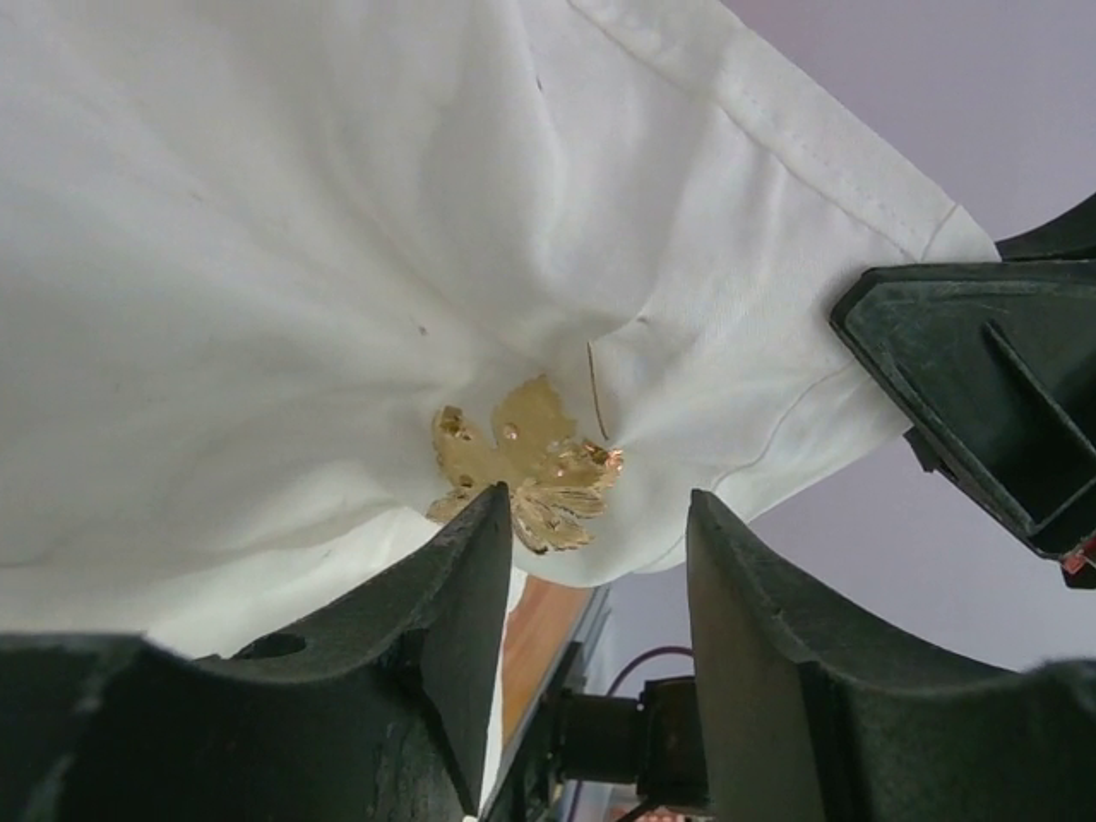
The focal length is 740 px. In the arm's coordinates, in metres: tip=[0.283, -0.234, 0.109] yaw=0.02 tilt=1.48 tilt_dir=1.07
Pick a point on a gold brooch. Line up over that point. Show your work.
Gold brooch: pixel (553, 470)
Going straight down, the gripper lands at: (334, 502)
Error right in the picture ≈ 0.012 m
Error up in the picture ≈ 0.009 m
Picture right, in the arm's axes = (cos(yaw), sin(yaw)) = (cos(0.02), sin(0.02)) = (1.000, 0.020)
Picture up, in the arm's axes = (-sin(yaw), cos(yaw)) = (-0.020, 1.000)
Move = error right · picture right + error up · picture up = 0.012 · (1.000, 0.020) + 0.009 · (-0.020, 1.000) = (0.012, 0.009) m
Goal = tip + move = (0.283, -0.234) + (0.012, 0.009) = (0.295, -0.225) m
Distance to move = √(0.012² + 0.009²) = 0.015 m
Already lined up (within 0.02 m)? 0.015 < 0.02, so yes
